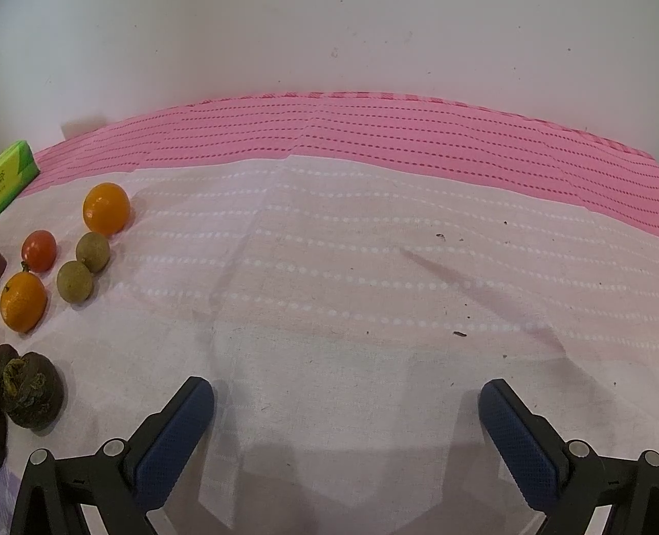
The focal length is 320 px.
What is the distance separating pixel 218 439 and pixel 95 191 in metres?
0.17

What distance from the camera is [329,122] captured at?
25.2cm

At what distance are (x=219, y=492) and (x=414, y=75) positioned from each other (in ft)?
1.20

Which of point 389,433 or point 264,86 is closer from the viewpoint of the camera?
point 389,433

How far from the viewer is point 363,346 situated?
0.402ft

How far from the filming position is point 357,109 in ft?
0.89

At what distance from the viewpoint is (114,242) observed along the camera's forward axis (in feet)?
0.56

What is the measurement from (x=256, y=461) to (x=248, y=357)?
0.138 ft

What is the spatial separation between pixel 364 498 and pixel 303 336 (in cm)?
6.8

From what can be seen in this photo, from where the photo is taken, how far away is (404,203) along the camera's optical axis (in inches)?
7.03

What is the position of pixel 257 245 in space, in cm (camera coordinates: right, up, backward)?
(-3.7, 1.2, -16.0)

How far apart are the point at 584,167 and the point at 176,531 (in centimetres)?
38.6

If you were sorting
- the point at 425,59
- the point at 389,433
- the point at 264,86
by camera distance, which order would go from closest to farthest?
the point at 389,433 < the point at 425,59 < the point at 264,86

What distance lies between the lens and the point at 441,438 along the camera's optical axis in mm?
96

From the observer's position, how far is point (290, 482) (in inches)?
3.50

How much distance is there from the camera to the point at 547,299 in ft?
0.43

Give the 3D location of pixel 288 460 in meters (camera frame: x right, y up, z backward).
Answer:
(-0.015, -0.067, -0.094)

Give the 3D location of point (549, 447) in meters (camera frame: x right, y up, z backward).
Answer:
(0.056, -0.045, -0.056)

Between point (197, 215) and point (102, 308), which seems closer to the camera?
point (102, 308)

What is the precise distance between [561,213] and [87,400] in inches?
12.03

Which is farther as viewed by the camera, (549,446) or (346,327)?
(346,327)

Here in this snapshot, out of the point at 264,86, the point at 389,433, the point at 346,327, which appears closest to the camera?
the point at 389,433

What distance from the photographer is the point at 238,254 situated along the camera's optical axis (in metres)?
0.16
